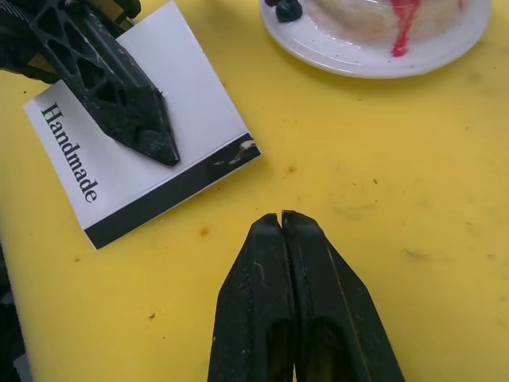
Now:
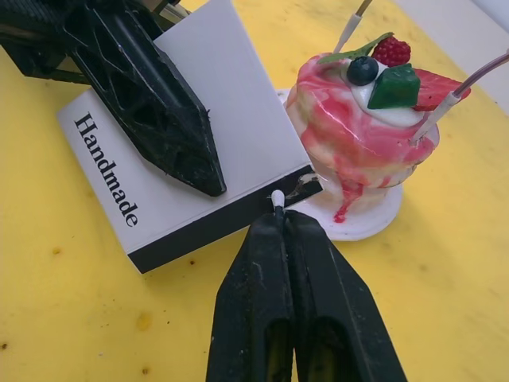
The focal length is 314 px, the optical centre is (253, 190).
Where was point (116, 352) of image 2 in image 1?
[171, 214]
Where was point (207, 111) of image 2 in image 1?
moved
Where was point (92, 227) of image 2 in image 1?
hidden
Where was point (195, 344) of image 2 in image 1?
[246, 201]
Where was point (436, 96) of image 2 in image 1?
out of view
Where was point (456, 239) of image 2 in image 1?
out of view
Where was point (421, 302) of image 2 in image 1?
out of view
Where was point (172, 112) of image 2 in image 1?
moved
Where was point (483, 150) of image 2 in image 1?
out of view
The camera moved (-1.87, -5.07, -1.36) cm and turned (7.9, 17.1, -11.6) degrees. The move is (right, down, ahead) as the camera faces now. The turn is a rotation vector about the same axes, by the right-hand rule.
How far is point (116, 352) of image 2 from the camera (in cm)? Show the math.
Match in image 1: (171, 214)
Lens distortion: small
With the camera's turn undone = (171, 214) rotated by (-7.9, -17.1, 11.6) degrees = (48, 234)
Parallax in y = 234 - 352 = -118 px
Pixels from centre = 234 - 190 = 44 px
Depth = (focal length · move down - pixels from centre · move ahead) / parallax = (314 · (-5.07) - 44 · (-1.36)) / (-118) = (-1591.98 - (-59.84)) / (-118) = -1532.14 / (-118) = 13.0 cm
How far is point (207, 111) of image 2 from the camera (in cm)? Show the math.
Match in image 1: it moved, so can't triangulate
Depth ≈ 10.7 cm
